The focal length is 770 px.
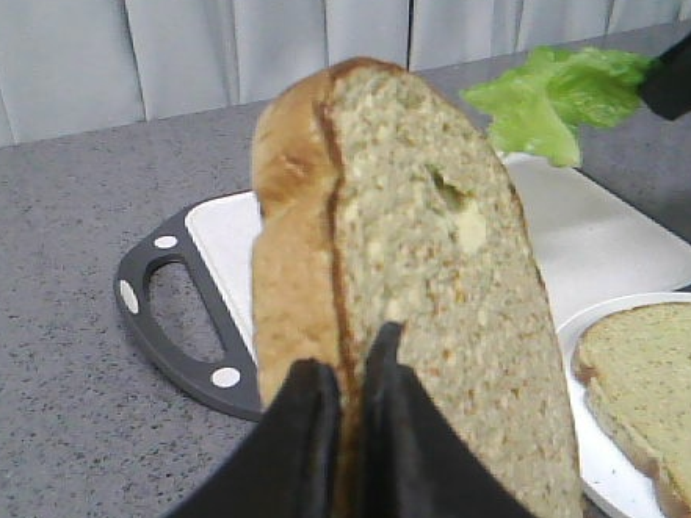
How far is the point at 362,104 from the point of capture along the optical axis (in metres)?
0.15

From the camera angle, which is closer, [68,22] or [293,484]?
[293,484]

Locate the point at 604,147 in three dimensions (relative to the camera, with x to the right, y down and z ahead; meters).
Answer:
(0.221, -0.095, 0.654)

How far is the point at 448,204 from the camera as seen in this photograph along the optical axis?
166 millimetres

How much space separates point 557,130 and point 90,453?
0.31m

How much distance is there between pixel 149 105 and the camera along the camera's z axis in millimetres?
718

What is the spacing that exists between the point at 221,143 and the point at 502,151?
0.31 m

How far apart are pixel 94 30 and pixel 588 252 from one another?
45.1 cm

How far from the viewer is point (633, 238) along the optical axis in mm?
522

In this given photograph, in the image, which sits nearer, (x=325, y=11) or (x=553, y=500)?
(x=553, y=500)

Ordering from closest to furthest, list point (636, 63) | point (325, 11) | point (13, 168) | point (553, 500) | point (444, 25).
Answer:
point (553, 500)
point (636, 63)
point (13, 168)
point (325, 11)
point (444, 25)

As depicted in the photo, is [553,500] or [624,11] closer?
[553,500]

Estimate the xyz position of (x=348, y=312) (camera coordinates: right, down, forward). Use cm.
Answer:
(0.1, 0.9, 12.4)

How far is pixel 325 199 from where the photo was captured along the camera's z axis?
131 millimetres

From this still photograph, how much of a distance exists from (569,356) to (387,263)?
294mm

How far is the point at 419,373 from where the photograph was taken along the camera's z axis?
13.7 cm

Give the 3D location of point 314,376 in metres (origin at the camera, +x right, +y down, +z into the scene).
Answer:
(-0.005, 0.017, 0.114)

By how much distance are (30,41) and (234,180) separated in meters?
0.21

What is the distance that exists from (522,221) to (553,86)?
288 mm

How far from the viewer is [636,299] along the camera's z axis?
1.437ft

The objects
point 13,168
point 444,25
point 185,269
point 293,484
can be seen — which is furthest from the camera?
point 444,25

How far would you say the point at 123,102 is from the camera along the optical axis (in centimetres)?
70.9

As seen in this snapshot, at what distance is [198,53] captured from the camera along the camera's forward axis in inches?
28.07
